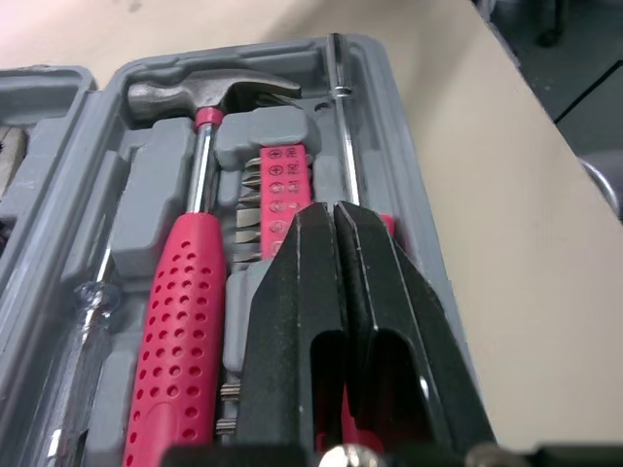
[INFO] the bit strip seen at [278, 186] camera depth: 12.3 cm
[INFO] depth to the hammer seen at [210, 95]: 15.8 cm
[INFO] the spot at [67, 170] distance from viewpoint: 13.8 cm
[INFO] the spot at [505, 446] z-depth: 9.2 cm
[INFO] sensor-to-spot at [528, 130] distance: 15.9 cm
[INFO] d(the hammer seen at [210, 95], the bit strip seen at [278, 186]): 6.3 cm
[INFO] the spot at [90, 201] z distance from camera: 13.3 cm
